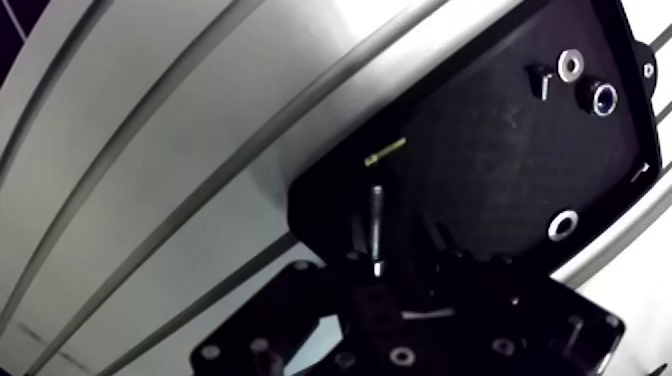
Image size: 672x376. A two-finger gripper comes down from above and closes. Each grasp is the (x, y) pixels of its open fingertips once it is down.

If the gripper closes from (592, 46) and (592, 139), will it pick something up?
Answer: Yes

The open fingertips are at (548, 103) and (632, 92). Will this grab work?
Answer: No

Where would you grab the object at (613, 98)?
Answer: [[580, 131], [605, 60]]

